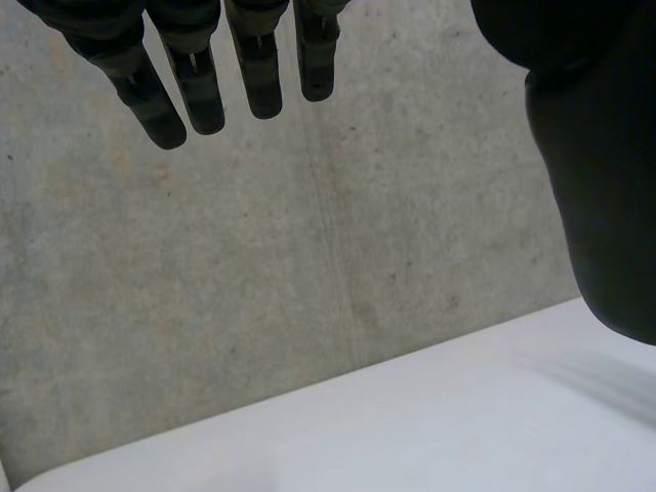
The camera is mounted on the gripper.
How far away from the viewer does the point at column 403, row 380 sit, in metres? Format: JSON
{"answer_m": 0.659}
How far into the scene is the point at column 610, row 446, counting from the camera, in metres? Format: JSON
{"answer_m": 0.444}
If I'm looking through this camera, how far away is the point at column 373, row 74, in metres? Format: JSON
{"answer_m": 0.702}
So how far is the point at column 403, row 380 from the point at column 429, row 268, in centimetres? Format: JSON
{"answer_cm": 21.9}
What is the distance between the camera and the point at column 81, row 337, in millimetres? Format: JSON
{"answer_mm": 614}
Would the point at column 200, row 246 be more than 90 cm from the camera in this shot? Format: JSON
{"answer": false}
